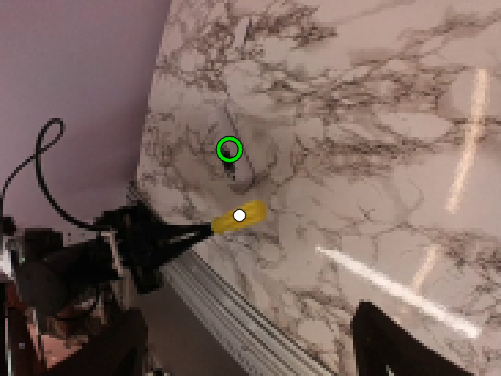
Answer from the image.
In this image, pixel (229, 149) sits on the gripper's left.
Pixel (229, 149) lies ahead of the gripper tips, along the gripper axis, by 31 cm.
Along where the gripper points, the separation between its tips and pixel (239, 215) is 15 cm.
